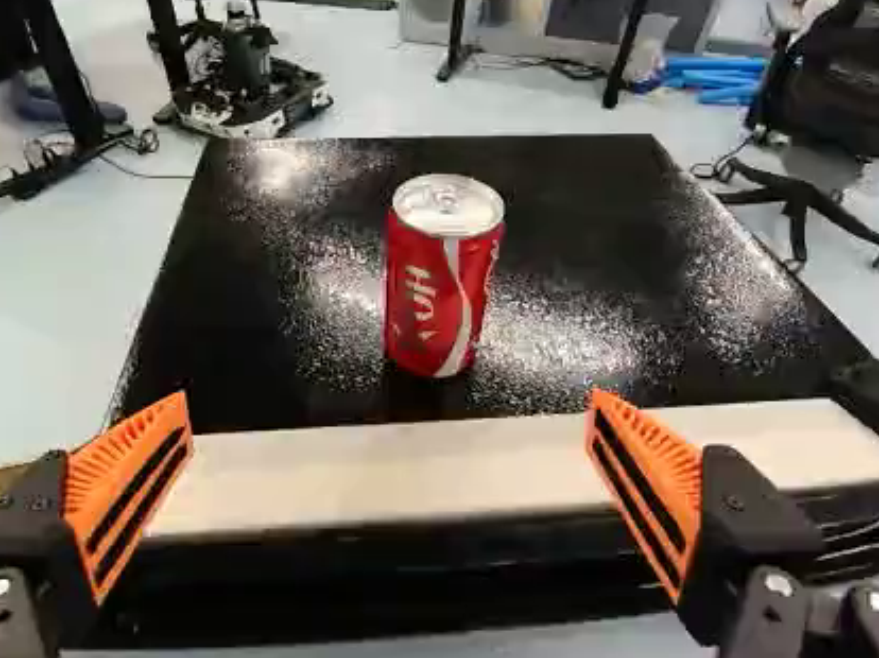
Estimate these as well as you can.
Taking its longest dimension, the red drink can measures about 11.6 cm.
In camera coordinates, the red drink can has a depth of 24.6 cm.
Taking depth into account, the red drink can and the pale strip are 9.9 cm apart.
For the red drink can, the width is 5.7 cm.
